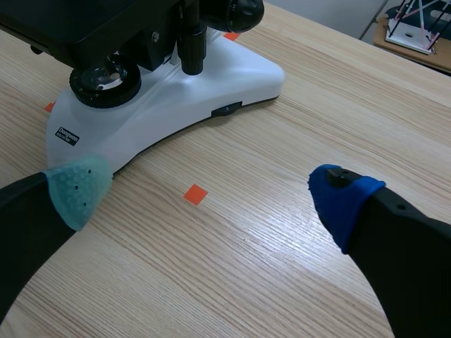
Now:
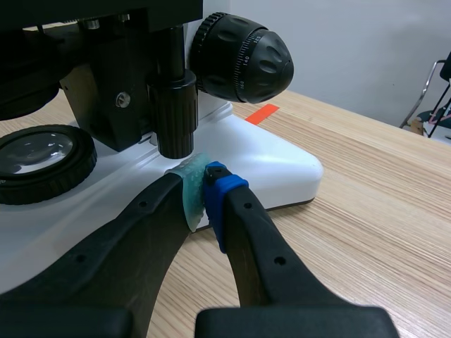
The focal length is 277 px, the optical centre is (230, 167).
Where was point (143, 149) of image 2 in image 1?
[167, 68]
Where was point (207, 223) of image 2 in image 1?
[210, 115]
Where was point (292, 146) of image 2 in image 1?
[263, 59]
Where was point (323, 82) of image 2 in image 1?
out of view
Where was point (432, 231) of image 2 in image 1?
[353, 114]
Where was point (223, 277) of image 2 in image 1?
[222, 146]
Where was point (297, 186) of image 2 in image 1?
[267, 88]
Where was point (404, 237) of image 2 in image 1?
[335, 119]
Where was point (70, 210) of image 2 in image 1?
[135, 110]
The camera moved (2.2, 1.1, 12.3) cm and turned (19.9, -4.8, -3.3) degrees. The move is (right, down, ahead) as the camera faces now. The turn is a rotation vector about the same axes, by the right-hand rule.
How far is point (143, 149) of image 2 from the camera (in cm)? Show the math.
In image 1: (167, 68)
Lens distortion: small
Without the rotation = (167, 68) rotated by (-19.9, 4.8, 3.3) degrees = (197, 166)
Shift in x = 197 - 143 = 54 px
Pixels from centre = 197 - 230 = -33 px
Depth = (focal length · move right - pixels from centre · move ahead) / shift = (277 · 2.2 - (-33) · 12.3) / 54 = (609.4 - (-405.9)) / 54 = 1015.3 / 54 = 18.8 cm
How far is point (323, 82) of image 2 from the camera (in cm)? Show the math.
In image 1: out of view, so can't triangulate
Depth by eye ≈ 121.0 cm
